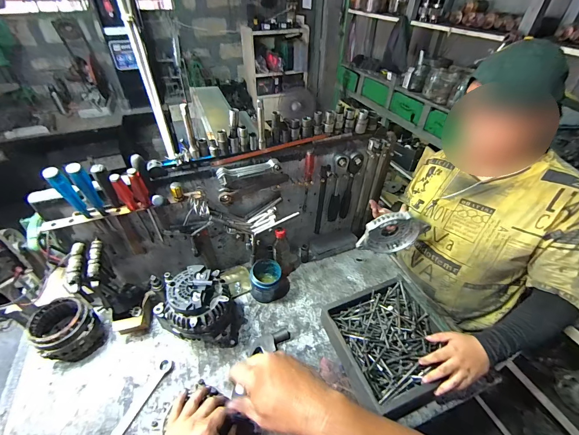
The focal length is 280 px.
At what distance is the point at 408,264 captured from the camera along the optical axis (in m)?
0.896

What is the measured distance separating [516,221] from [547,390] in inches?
35.01

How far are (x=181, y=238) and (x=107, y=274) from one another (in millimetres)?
195

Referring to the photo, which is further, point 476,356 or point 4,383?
point 4,383

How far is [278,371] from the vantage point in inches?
14.26

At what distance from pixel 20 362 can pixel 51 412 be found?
0.611ft

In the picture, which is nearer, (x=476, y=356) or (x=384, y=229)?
(x=476, y=356)

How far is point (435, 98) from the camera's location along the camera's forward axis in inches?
56.83

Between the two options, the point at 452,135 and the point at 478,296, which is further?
the point at 478,296

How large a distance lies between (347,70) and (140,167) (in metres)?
1.940

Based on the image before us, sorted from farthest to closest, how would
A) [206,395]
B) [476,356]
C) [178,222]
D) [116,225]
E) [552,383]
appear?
[552,383] → [178,222] → [116,225] → [476,356] → [206,395]

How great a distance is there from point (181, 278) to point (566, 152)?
1371 millimetres

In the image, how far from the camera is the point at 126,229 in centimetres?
69.9

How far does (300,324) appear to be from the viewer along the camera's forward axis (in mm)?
802

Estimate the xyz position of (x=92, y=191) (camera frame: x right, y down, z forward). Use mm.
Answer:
(-408, -54, 584)

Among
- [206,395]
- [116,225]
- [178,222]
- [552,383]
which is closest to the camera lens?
[206,395]

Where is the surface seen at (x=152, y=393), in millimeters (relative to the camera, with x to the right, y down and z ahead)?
(-324, 416, 666)

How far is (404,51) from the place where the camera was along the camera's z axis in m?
1.533

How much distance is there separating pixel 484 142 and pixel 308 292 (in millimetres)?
610

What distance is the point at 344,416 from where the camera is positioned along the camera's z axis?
33.5cm

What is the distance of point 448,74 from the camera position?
1.400 meters

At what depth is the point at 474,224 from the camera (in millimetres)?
716

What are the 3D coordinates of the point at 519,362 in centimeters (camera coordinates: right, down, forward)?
(93.0, 58.5, 114.1)
